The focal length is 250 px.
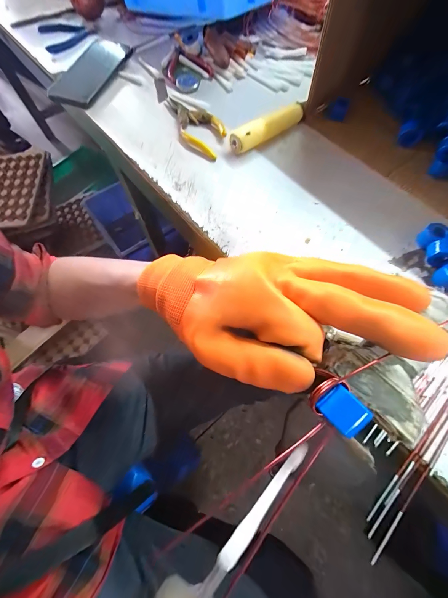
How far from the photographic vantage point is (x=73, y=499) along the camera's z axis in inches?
12.71

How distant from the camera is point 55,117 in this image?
1.73 metres

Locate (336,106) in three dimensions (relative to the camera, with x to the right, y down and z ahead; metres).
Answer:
(0.173, -0.295, 0.385)

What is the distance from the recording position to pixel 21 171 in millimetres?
972

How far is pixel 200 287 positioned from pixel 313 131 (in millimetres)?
347

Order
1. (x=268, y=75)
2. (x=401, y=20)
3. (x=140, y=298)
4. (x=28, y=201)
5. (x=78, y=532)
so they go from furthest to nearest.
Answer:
(x=28, y=201)
(x=268, y=75)
(x=78, y=532)
(x=401, y=20)
(x=140, y=298)

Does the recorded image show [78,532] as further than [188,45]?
No

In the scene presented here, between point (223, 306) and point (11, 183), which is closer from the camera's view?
point (223, 306)

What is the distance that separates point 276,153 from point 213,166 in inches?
3.79

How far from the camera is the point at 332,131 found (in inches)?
14.75

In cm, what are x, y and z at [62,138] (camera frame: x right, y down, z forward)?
(-115.2, -114.4, 179.0)

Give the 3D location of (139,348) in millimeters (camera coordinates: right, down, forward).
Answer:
(-166, 97, 491)

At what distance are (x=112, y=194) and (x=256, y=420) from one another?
3.336 feet

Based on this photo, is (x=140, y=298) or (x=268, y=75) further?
(x=268, y=75)

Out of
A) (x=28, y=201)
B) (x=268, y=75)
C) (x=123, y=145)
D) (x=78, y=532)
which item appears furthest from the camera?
(x=28, y=201)

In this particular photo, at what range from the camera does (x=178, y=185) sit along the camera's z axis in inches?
13.23

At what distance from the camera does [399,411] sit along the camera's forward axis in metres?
0.14

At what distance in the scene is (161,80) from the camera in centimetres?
46.2

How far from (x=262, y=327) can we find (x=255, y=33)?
2.200 feet

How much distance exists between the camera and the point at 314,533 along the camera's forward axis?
2.462 ft

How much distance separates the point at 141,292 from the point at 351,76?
1.634ft

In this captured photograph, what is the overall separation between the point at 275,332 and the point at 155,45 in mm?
711

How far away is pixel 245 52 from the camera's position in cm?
47.6
